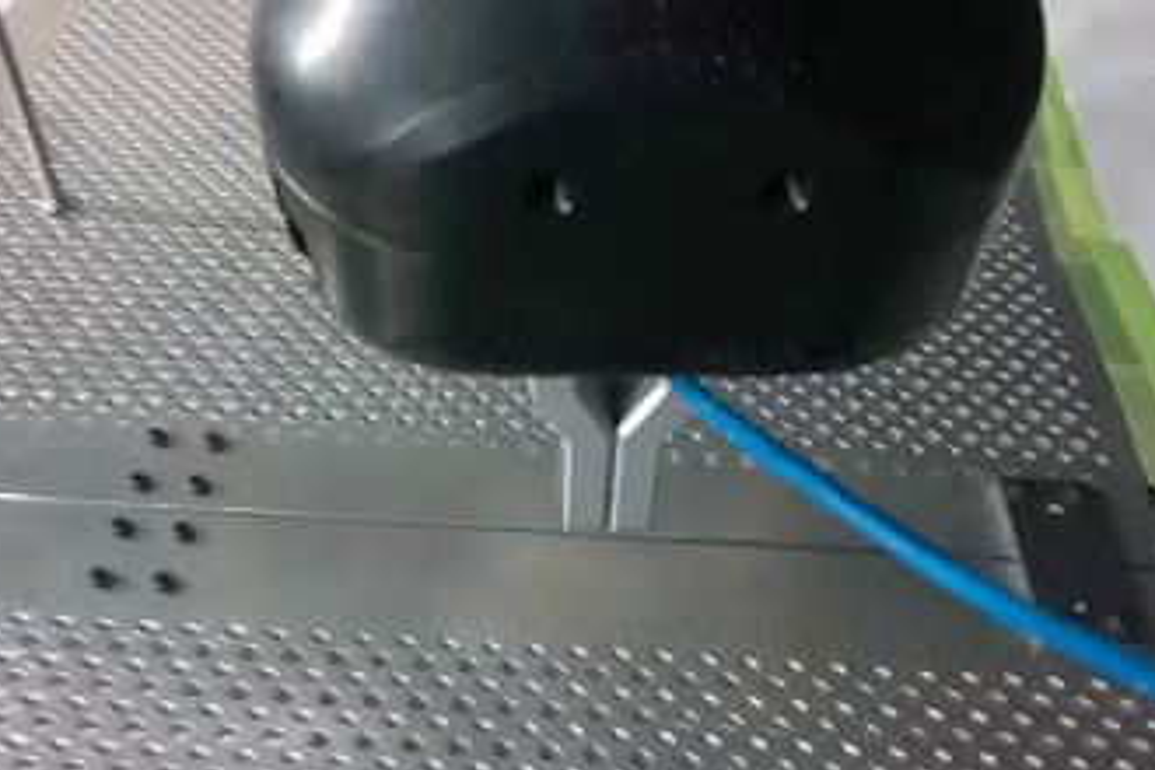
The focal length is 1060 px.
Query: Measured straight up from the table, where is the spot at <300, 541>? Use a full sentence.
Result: The spot at <300, 541> is 0.0 centimeters above the table.
